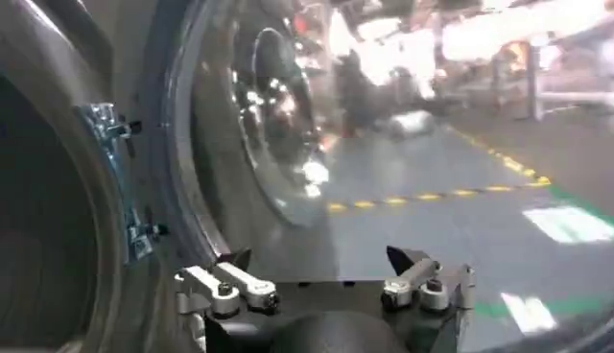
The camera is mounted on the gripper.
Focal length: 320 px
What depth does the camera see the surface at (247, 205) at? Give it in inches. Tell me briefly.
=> The distance from the camera to the surface at (247, 205) is 25.1 in.
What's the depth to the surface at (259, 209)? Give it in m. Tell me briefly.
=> The range from the camera to the surface at (259, 209) is 0.674 m.
